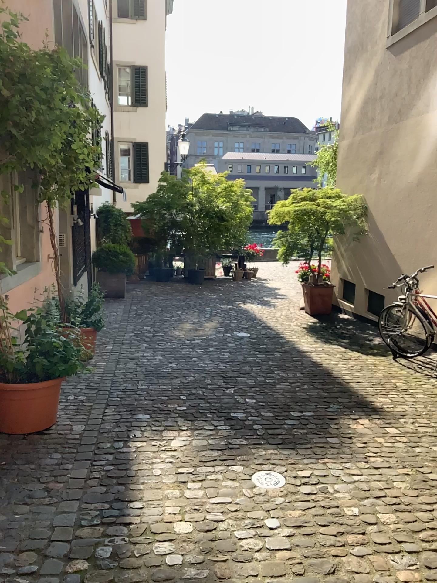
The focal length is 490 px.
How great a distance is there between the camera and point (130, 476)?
273cm

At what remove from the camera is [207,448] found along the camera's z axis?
10.2 ft

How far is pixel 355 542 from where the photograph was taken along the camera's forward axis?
221 cm

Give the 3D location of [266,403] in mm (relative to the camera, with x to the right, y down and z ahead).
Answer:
(388, 936, 4031)

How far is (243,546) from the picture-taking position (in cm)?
214

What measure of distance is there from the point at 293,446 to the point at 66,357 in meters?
1.69

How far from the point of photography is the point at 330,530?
2291 millimetres

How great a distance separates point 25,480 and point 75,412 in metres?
1.02

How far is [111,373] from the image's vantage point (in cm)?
468

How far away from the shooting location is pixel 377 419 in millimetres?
3768

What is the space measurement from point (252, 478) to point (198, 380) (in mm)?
1886

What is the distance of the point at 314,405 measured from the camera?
403 cm

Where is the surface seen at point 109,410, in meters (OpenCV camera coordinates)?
(-0.85, 0.92, 3.74)

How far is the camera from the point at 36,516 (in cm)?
233

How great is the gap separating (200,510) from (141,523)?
0.30 m

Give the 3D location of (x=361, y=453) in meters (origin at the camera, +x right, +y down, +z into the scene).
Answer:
(0.91, 1.05, 3.13)
